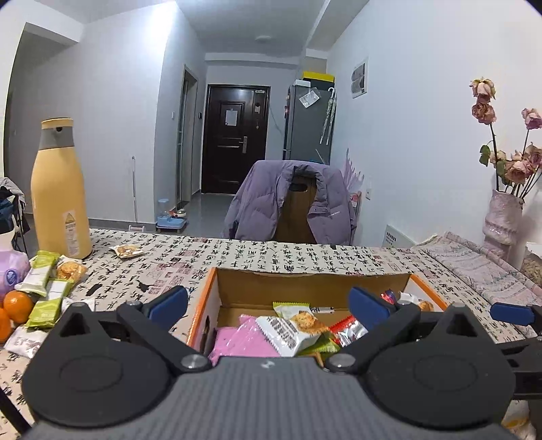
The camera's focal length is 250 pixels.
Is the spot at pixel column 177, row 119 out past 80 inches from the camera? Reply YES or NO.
YES.

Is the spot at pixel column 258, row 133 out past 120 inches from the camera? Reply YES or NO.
YES.

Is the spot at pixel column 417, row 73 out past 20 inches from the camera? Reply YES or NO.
YES.

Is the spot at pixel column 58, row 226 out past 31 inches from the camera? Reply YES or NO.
NO.

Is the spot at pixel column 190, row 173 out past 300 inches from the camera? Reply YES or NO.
NO.

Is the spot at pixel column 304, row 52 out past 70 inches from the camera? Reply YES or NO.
YES.

